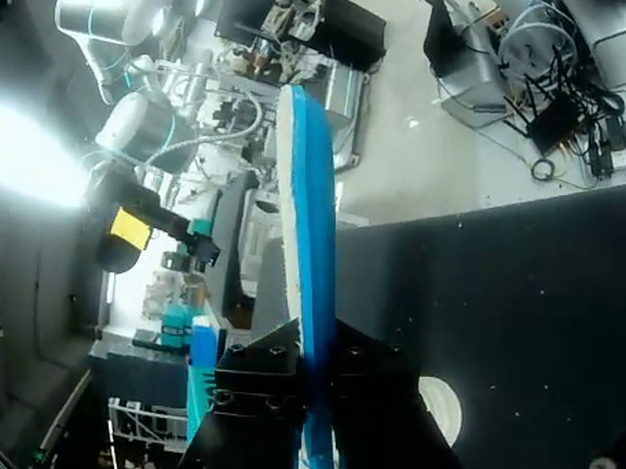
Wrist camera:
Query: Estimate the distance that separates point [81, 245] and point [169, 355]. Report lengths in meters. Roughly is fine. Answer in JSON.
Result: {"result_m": 2.9}
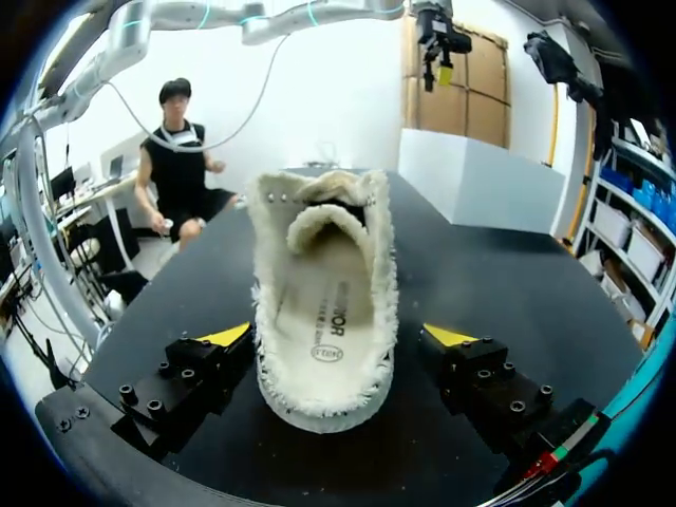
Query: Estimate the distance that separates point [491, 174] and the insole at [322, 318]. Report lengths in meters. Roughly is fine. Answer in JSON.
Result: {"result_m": 0.3}
